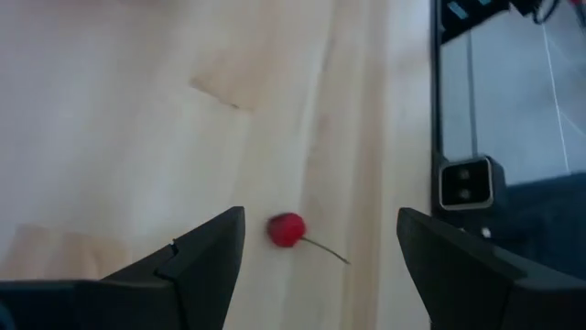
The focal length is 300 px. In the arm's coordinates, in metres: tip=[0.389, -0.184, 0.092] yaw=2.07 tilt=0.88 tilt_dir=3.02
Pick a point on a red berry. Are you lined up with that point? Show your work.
Red berry: at (286, 225)
Spot straight below the gripper: (234, 237)
Offset right in the picture ≈ 0.025 m
Offset up in the picture ≈ 0.007 m
Picture right, in the arm's axes = (cos(yaw), sin(yaw)) = (cos(2.07), sin(2.07)) = (-0.479, 0.878)
Picture up, in the arm's axes = (-sin(yaw), cos(yaw)) = (-0.878, -0.479)
Move = offset right * picture right + offset up * picture up = 0.025 * (-0.479, 0.878) + 0.007 * (-0.878, -0.479) = (-0.018, 0.019) m
Target = tip + move = (0.389, -0.184) + (-0.018, 0.019) = (0.371, -0.165) m
Length of the move = sqrt((-0.018)^2 + 0.019^2) = 0.026 m
Lined up (within 0.02 m)? 0.026 >= 0.02, so no
